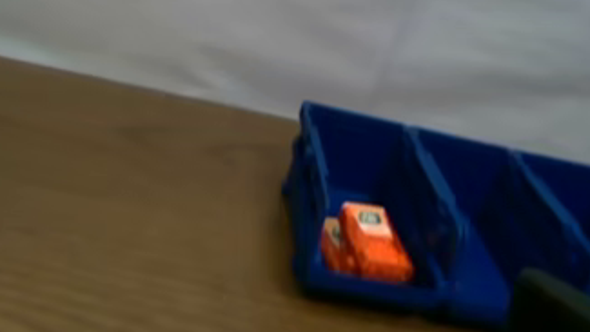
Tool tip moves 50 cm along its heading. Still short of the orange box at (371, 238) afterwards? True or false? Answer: false
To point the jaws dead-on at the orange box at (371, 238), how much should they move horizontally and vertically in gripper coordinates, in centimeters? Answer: right 9.7, down 20.7
